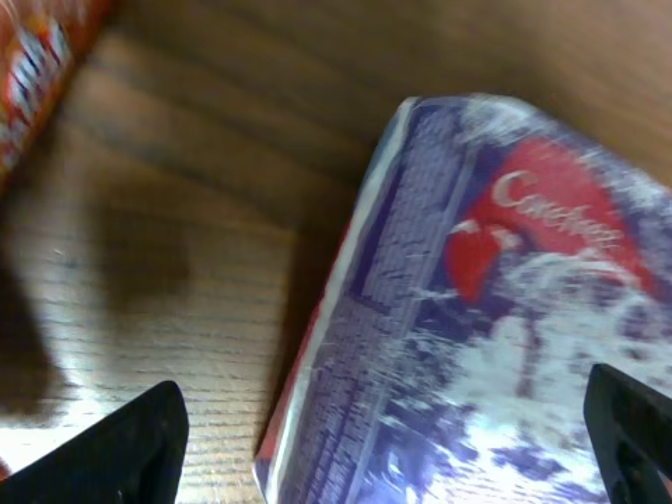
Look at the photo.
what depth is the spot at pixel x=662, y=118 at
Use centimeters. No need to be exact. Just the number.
20
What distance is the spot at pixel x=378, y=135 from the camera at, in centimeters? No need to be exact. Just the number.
15
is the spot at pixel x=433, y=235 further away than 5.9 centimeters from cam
yes
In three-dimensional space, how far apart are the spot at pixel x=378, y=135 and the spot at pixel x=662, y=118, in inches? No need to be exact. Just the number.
6
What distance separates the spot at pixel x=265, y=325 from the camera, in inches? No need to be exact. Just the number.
6
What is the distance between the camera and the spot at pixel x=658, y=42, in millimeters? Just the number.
191
